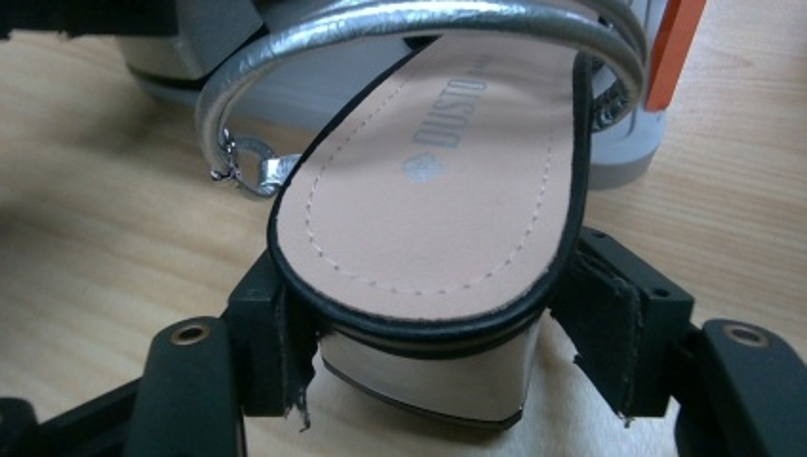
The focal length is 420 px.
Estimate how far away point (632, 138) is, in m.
0.138
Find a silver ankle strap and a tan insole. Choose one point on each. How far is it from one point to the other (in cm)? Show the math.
Silver ankle strap: pixel (351, 19), depth ~ 6.2 cm
Tan insole: pixel (421, 214), depth ~ 7.0 cm
Offset in the image plane ~ 3.1 cm
Depth offset = 7.0 - 6.2 = 0.8 cm
Straight-line distance = sqrt(offset in the image plane**2 + depth offset**2) = sqrt(3.1**2 + 0.8**2) = 3.2 cm
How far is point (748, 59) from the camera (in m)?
0.169
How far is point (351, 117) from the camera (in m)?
0.088
